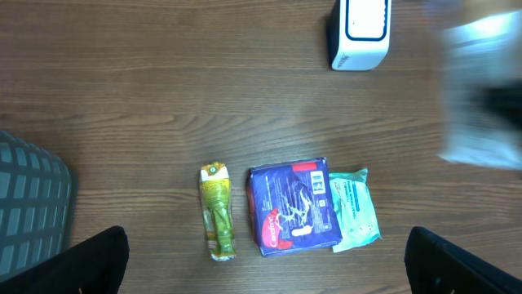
<question>For my depth test, please say which of the teal packet at (354, 208) and the grey basket is the farther object. Answer in JSON.</question>
<answer>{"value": "teal packet"}</answer>
<question>20 cm wide hole, the purple packet at (294, 219) pass or not
Answer in JSON.</question>
<answer>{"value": true}</answer>
